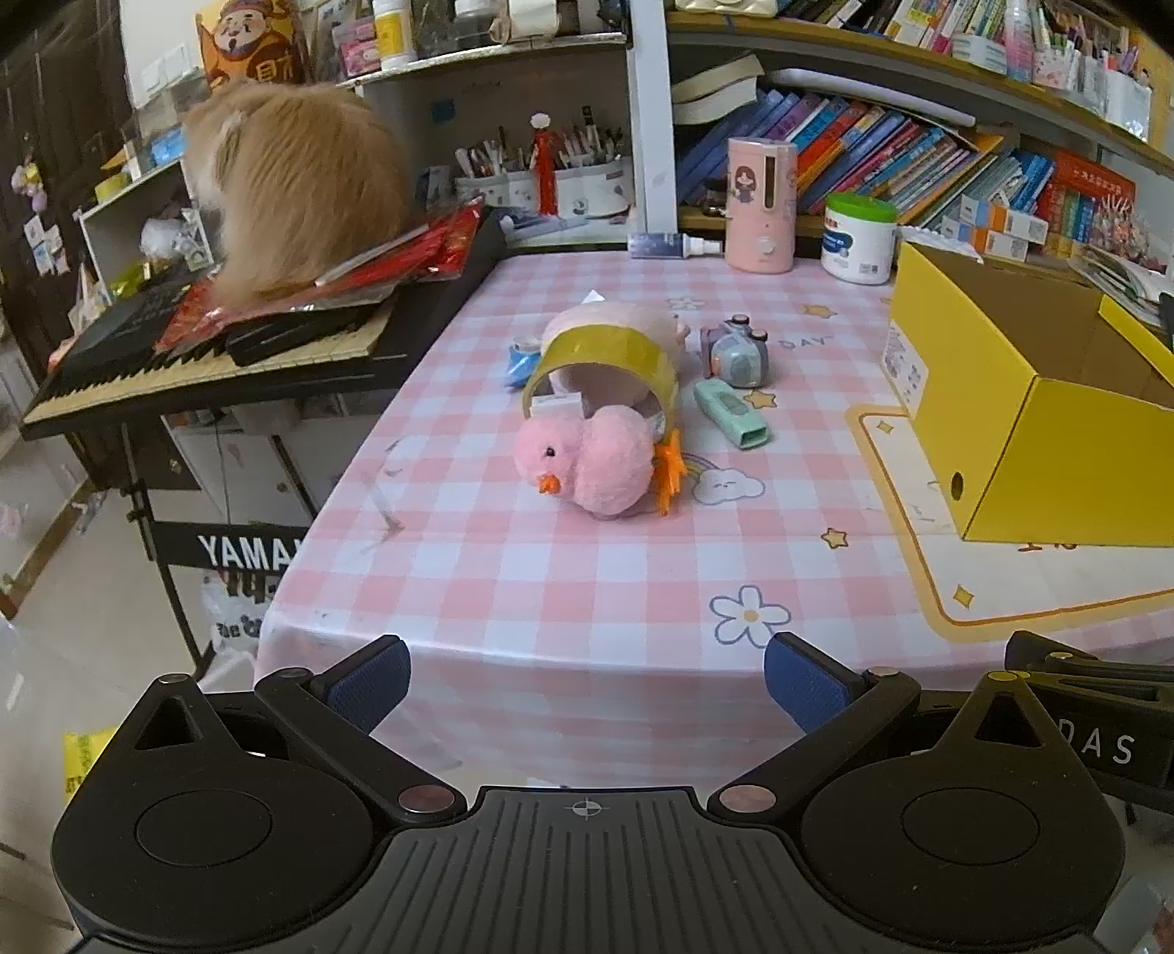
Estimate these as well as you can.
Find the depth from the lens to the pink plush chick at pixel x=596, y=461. 11.1in or so.
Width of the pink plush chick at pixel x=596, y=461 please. About 2.0in.
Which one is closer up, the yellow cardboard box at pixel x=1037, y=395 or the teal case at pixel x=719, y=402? Pretty sure it's the yellow cardboard box.
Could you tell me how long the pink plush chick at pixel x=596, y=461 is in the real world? Roughly 2.8in.
